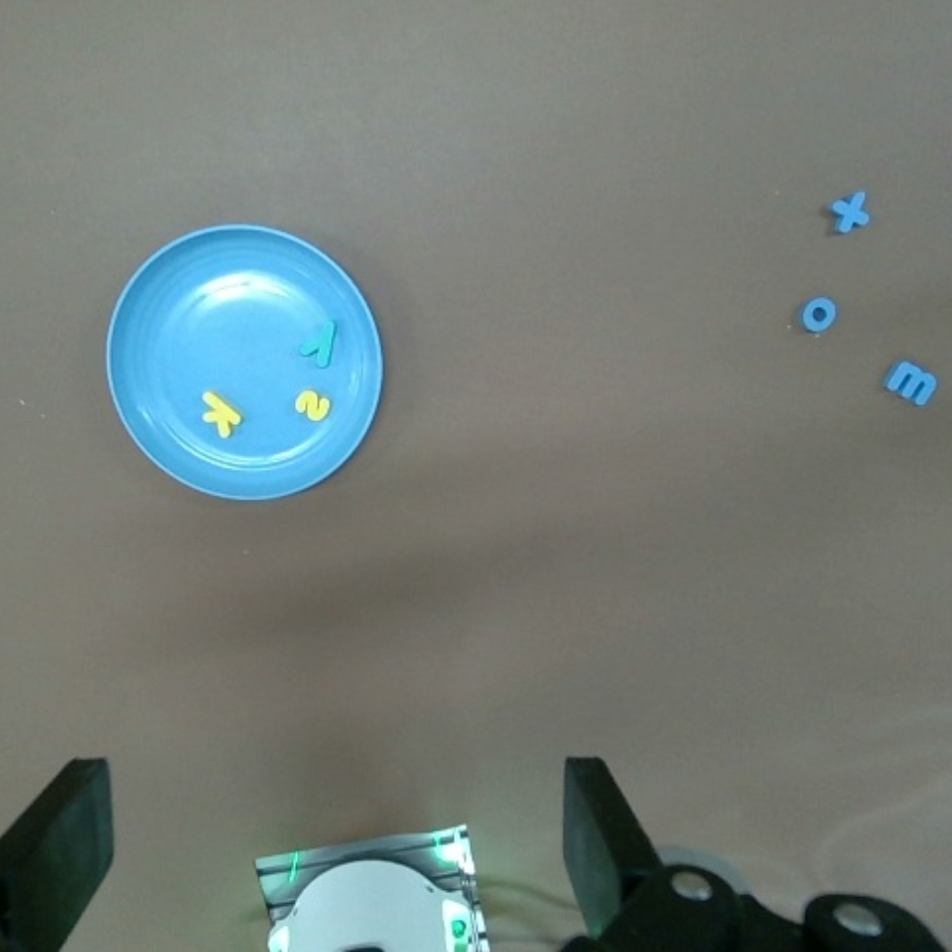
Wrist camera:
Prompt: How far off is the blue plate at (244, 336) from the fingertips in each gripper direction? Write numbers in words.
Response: Ten centimetres left, fourteen centimetres up, forty-one centimetres forward.

